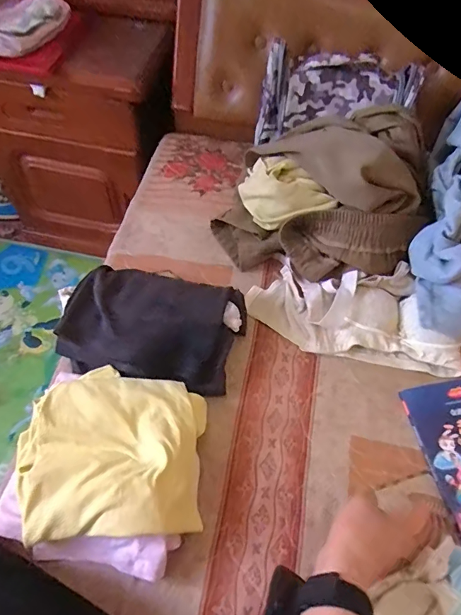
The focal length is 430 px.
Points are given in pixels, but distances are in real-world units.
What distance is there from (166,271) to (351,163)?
0.334 metres

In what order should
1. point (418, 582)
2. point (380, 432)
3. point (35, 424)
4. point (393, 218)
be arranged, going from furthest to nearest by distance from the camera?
point (393, 218) → point (380, 432) → point (35, 424) → point (418, 582)

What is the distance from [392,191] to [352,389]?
0.301 meters

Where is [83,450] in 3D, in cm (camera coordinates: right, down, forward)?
(-16.9, 16.5, 50.0)

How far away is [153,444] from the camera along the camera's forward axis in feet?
1.644

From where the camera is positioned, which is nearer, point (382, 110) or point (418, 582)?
point (418, 582)

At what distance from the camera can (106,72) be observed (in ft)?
3.218

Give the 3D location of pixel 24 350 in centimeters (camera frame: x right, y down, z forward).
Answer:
(-54.0, 11.2, 113.5)

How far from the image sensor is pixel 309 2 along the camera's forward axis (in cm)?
76.7

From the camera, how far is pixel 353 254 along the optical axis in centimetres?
64.7

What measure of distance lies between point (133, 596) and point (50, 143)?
1.014m

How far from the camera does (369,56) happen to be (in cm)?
69.5

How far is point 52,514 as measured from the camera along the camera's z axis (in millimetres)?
465

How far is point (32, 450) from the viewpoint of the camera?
0.517m

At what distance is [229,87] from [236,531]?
2.616 ft

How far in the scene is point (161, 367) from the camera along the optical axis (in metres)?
0.580

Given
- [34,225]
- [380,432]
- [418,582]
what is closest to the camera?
[418,582]

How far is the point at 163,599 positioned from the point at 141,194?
0.639 m

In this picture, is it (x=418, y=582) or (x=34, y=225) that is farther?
(x=34, y=225)

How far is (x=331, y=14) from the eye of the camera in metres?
0.770

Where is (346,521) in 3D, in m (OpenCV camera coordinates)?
(0.109, 0.200, 0.405)

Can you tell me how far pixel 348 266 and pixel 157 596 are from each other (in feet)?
1.653

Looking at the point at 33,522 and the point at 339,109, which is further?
the point at 339,109
